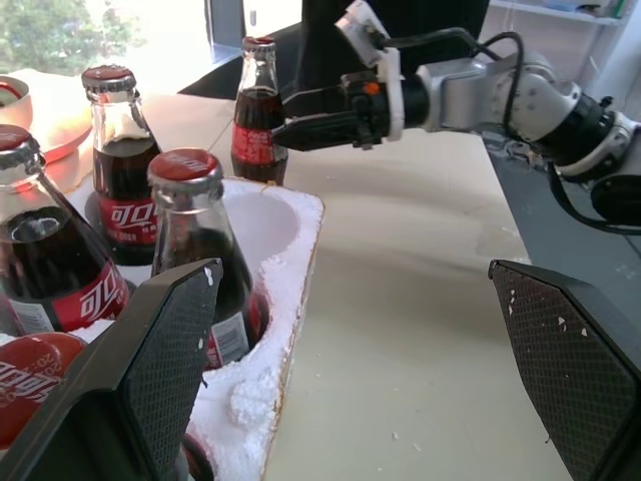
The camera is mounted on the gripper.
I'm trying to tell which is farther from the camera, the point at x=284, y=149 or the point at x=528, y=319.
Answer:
point at x=284, y=149
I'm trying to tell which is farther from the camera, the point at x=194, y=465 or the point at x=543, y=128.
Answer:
point at x=543, y=128
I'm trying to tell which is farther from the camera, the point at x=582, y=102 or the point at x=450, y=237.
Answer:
point at x=450, y=237
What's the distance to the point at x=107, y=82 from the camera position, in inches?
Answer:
8.5
